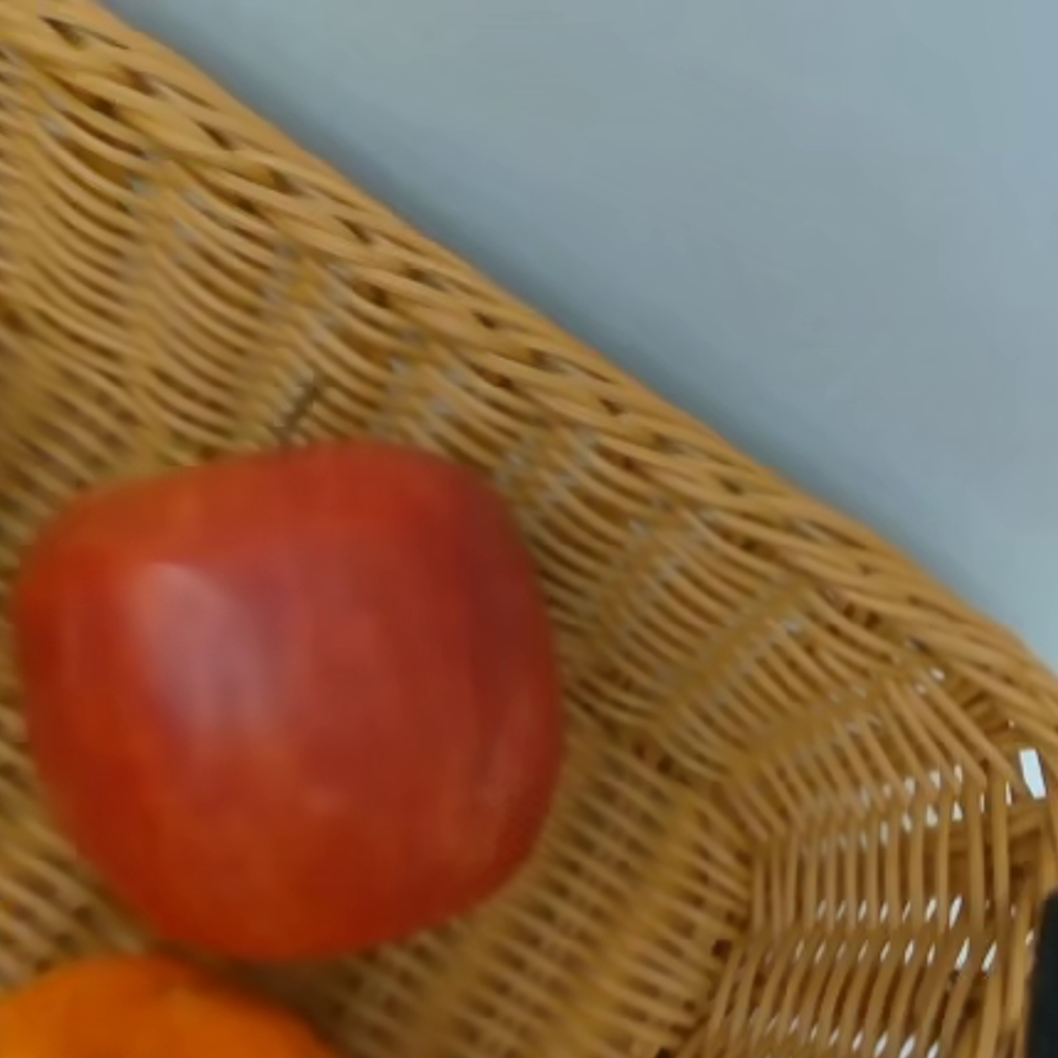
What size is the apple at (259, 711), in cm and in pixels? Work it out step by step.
True size ≈ 7.4 cm
Edge pixels: (37, 763), (554, 644)
Size in the image = sqrt((554 - 37)^2 + (763 - 644)^2) = 531 px
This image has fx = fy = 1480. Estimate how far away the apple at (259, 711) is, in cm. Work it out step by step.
Depth = focal length * true size / size in the image = 1480 * 7.4 / 531 = 20.6 cm
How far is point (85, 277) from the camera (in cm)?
25.9
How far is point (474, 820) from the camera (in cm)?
20.4
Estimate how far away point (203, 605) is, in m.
0.189
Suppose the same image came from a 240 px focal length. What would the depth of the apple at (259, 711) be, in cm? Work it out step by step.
Depth = focal length * true size / size in the image = 240 * 7.4 / 531 = 3.3 cm
